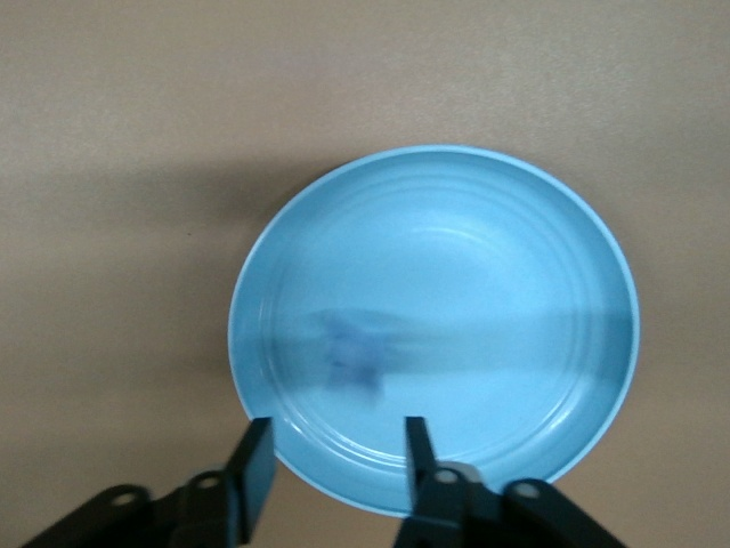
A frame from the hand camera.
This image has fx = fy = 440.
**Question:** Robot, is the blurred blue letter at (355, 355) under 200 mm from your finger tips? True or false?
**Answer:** true

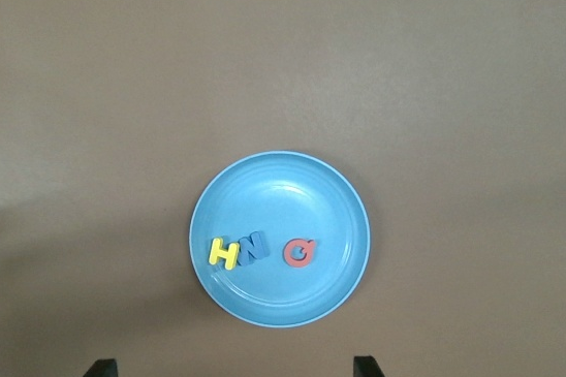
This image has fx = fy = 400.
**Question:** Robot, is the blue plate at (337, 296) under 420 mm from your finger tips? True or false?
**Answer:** true

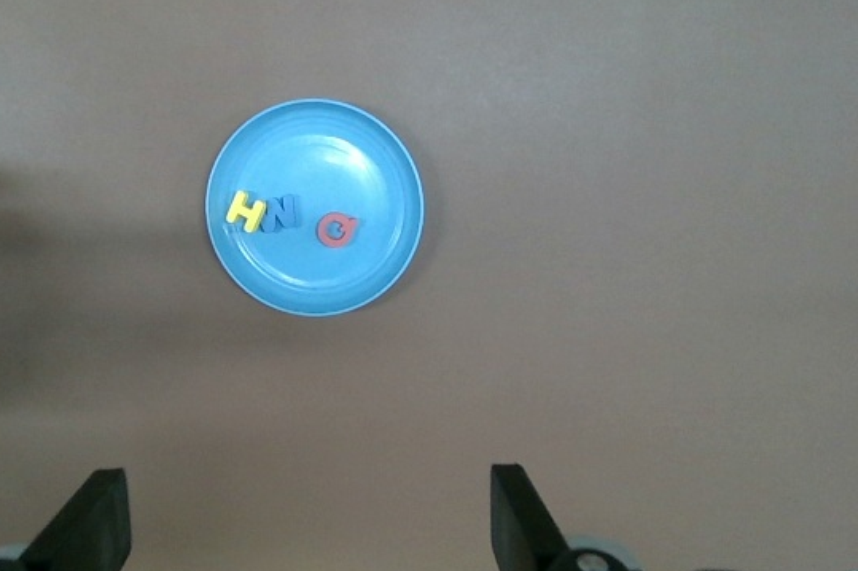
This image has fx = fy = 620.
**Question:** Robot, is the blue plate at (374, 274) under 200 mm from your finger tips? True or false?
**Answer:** false

